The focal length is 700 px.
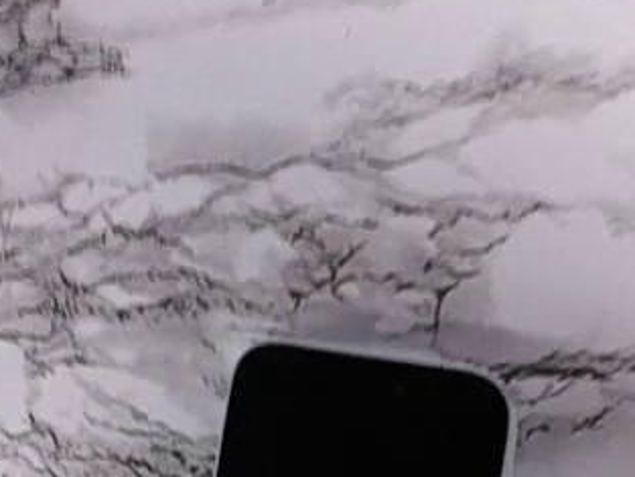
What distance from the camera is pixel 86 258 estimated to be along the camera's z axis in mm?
218

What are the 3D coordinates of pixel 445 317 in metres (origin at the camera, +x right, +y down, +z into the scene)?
(0.036, 0.022, 0.194)

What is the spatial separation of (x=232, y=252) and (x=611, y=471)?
4.99 inches

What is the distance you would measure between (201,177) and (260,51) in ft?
0.164

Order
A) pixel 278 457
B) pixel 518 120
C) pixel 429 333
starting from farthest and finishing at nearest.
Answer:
pixel 518 120 → pixel 429 333 → pixel 278 457

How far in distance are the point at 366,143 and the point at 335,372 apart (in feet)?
0.264

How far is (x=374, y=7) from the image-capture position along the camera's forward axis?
0.237m

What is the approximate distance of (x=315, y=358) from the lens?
0.557ft

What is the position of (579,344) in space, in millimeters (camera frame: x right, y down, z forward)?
(73, 29, 185)

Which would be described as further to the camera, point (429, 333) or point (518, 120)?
point (518, 120)

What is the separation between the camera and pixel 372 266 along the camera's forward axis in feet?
0.664

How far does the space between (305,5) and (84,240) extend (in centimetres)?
11.1

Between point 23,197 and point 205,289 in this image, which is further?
point 23,197

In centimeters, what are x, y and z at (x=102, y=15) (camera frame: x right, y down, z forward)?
(-8.4, -8.7, 25.6)

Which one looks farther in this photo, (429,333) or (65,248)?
(65,248)

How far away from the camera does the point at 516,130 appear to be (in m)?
0.212

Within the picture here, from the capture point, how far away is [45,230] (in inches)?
8.85

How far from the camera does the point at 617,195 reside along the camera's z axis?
0.199 meters

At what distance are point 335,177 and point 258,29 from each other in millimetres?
67

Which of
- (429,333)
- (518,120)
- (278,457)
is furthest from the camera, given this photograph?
(518,120)

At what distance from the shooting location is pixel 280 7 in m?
0.243

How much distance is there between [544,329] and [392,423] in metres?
0.057

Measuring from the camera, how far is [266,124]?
0.225 m
